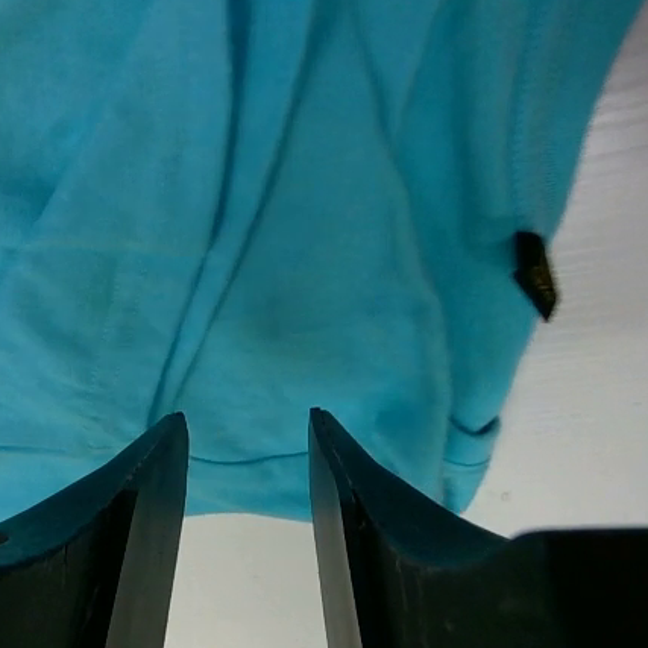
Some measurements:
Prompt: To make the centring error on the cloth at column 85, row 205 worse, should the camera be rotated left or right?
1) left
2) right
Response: 2

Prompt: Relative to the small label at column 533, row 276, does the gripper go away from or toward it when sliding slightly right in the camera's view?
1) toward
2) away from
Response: 1

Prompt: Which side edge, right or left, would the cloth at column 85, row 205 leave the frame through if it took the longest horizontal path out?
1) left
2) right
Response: 2

